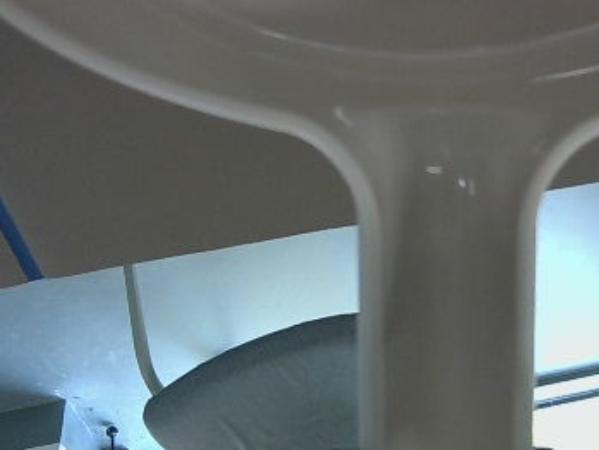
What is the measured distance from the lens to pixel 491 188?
14.0cm

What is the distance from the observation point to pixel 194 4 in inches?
7.34

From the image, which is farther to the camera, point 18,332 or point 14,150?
point 18,332

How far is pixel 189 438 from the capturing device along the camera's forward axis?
1321mm

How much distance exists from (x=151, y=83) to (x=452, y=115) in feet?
0.178

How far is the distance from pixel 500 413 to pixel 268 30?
10.2 cm

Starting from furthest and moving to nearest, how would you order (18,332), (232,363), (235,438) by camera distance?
1. (18,332)
2. (235,438)
3. (232,363)

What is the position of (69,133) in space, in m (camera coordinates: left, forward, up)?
(0.127, 0.472, 0.050)

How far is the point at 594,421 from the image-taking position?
2.208m

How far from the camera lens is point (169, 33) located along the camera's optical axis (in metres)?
0.177

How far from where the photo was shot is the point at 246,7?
187 millimetres

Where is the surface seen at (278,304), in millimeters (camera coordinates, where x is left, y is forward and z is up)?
(46, 1815, -180)

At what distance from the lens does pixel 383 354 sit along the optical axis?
138 millimetres

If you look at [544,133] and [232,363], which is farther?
[232,363]

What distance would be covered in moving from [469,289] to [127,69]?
0.235 feet

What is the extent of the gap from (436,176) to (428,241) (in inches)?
0.47

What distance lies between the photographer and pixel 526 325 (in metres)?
0.136

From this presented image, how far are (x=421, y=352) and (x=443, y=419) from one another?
12 millimetres

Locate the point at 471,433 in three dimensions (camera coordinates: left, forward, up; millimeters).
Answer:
(-30, 134, -36)

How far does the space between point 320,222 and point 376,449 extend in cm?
39.9

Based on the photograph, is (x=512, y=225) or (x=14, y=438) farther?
(x=14, y=438)

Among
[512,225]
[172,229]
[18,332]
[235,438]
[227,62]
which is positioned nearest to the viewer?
[512,225]

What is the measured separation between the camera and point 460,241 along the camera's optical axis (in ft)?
0.455
